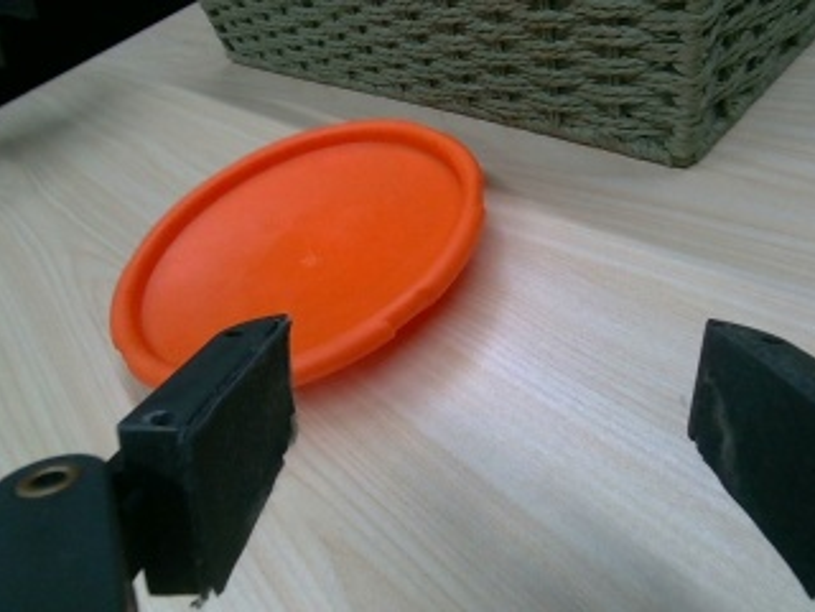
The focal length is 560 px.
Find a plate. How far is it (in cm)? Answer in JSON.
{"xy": [306, 251], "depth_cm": 22.6}
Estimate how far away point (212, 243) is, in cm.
23.7
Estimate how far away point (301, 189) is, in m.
0.248
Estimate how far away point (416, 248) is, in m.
0.202
